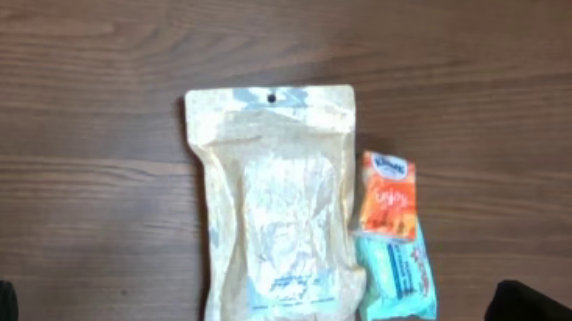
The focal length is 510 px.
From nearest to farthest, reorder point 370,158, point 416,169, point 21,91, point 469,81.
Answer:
point 21,91 → point 370,158 → point 416,169 → point 469,81

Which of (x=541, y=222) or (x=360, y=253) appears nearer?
(x=360, y=253)

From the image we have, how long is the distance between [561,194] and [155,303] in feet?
1.474

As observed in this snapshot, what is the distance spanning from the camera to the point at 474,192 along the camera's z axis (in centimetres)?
54.6

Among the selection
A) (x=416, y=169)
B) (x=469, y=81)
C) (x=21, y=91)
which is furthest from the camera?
(x=469, y=81)

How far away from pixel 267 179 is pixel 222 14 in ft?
0.541

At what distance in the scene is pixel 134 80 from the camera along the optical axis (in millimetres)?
437

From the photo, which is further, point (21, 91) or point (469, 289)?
point (469, 289)

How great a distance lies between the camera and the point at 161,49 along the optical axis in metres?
0.448

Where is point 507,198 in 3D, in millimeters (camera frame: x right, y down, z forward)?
(232, 39, 559)

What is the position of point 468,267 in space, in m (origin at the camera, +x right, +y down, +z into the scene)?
(0.182, 0.106, 0.533)

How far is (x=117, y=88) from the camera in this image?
16.98 inches

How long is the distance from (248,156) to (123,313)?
0.166 m

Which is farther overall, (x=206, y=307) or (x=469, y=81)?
(x=469, y=81)

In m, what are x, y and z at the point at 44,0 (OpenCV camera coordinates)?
(-0.211, -0.139, 0.417)

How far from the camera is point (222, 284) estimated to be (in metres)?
0.421

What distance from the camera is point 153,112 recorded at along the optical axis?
17.32 inches

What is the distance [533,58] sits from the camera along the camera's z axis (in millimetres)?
593

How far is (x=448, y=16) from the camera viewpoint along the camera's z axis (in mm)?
560

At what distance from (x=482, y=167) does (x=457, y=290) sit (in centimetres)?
13.0

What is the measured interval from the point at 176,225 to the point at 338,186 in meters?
0.146

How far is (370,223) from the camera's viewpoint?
17.60 inches

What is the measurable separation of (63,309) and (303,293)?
0.195 metres
